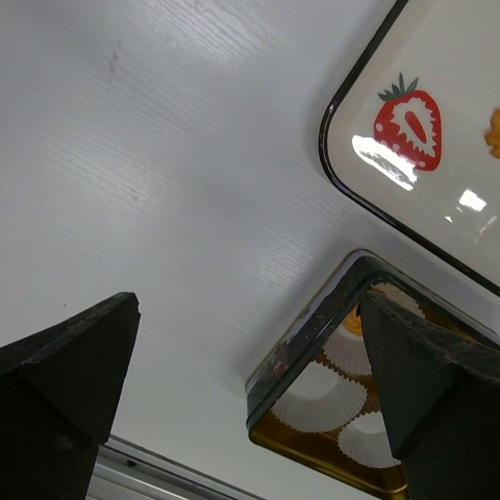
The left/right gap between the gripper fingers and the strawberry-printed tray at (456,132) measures 14.1 cm to the right.
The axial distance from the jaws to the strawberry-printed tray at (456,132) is 16.3 cm.
